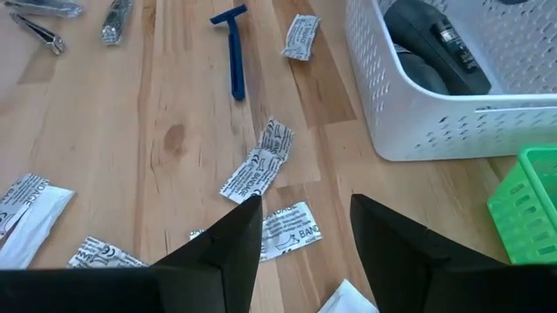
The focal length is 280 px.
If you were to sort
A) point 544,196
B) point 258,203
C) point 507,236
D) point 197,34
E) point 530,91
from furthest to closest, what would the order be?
1. point 197,34
2. point 530,91
3. point 507,236
4. point 544,196
5. point 258,203

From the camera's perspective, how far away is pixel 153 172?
0.707 feet

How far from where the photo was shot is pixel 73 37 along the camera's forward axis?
294mm

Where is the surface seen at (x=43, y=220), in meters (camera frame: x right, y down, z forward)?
(-0.168, 0.045, 0.195)

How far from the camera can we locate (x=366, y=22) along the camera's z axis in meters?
0.20

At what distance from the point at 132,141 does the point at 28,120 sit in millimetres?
99

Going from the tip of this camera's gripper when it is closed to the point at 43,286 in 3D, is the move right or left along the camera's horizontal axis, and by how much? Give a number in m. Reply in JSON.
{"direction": "left", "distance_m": 0.040}

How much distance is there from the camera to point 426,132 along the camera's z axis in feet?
0.56

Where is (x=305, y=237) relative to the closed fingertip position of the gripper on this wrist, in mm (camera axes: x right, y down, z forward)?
(4, 36, 79)

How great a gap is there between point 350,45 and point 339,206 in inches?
6.24

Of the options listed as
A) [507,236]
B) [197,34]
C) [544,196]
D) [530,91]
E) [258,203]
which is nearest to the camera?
[258,203]

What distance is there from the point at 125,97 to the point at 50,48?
0.11 m

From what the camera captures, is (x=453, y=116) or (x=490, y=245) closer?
(x=453, y=116)

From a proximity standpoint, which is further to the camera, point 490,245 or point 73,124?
point 73,124

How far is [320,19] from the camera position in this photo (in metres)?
0.31

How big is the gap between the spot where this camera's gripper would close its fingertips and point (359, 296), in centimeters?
9.6

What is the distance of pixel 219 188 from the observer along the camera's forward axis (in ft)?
0.69

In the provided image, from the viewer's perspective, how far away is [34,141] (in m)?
0.23

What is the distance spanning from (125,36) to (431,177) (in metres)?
0.32

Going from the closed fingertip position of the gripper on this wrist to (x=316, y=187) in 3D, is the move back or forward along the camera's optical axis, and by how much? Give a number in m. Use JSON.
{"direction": "forward", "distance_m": 0.099}

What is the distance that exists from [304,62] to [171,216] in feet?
0.60

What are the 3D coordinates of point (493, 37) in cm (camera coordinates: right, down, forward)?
(19.2, -10.8, 25.5)

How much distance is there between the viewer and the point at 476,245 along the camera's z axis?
187 millimetres

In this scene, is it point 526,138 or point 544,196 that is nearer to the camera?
point 544,196

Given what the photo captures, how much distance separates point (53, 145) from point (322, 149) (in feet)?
0.72

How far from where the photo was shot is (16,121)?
0.24 m

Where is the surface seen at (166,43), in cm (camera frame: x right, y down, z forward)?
(-12.1, -11.7, 29.0)
